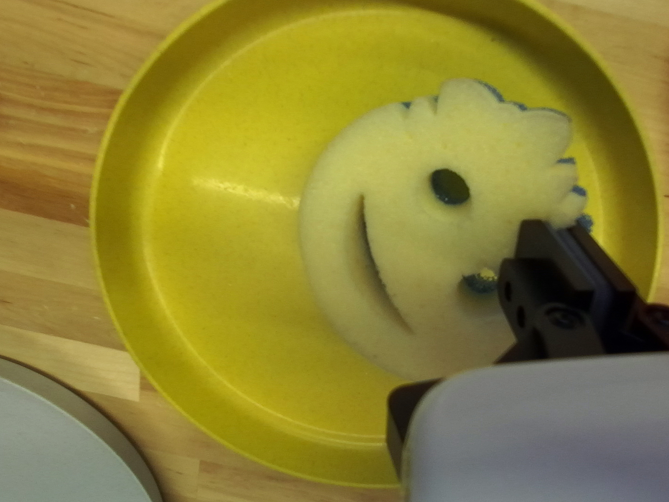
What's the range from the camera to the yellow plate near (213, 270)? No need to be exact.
Approximately 25 centimeters
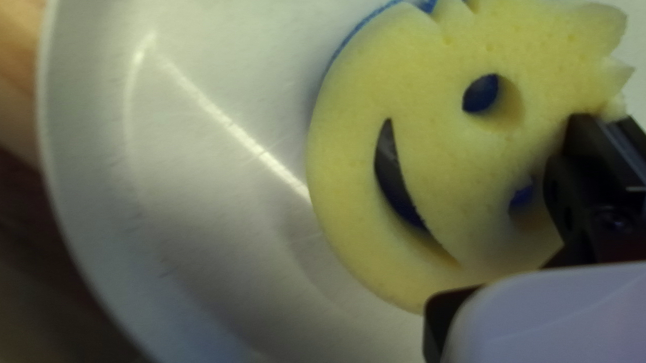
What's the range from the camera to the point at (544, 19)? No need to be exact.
Approximately 14 centimeters
